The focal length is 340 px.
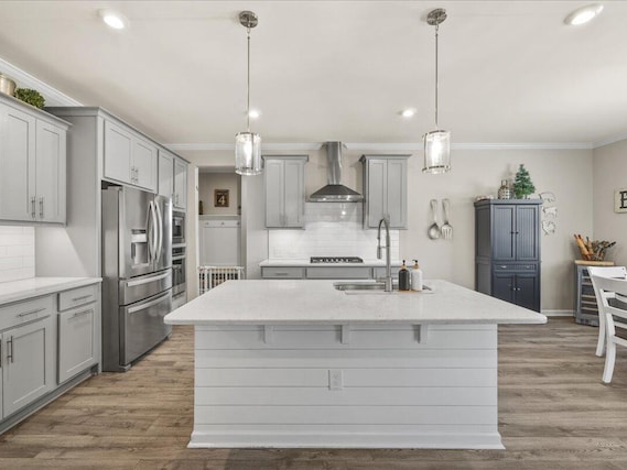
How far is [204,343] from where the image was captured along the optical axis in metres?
1.98

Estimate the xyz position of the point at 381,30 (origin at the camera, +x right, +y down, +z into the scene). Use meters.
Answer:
(0.46, -1.38, 2.31)

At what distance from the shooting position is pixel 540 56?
2730mm

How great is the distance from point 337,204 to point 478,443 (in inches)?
142

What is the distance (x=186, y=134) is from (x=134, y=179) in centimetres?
133

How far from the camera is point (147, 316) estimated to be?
3.47 metres

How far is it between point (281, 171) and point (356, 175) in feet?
3.83

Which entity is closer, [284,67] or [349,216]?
[284,67]

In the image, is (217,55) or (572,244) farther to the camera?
(572,244)

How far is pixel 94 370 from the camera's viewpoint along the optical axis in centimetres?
304

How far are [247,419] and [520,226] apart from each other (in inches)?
175

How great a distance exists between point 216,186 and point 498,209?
4935 mm

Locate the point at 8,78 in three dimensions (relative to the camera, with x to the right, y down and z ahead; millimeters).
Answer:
(-2219, -1137, 2431)

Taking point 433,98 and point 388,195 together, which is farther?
point 388,195

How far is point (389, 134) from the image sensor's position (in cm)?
477

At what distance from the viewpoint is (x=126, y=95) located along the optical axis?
10.9 ft

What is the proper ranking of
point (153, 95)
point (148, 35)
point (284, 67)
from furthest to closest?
point (153, 95), point (284, 67), point (148, 35)

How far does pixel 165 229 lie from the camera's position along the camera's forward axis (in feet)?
12.7

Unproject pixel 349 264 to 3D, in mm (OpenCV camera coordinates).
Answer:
(472, 389, 4495)

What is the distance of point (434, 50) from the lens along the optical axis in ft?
8.44

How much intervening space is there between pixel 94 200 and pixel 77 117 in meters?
0.76

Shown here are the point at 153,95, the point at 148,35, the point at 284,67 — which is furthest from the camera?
the point at 153,95

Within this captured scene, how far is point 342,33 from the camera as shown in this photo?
2344mm
